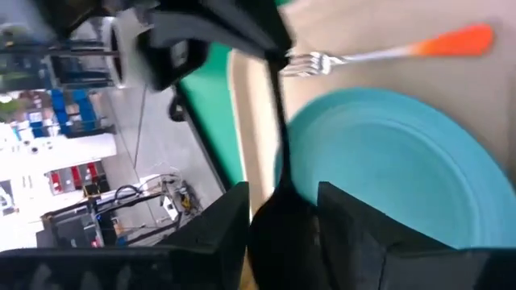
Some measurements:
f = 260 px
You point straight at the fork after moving 16.1 cm right and 6.4 cm up.
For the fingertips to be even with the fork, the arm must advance 13.8 cm.
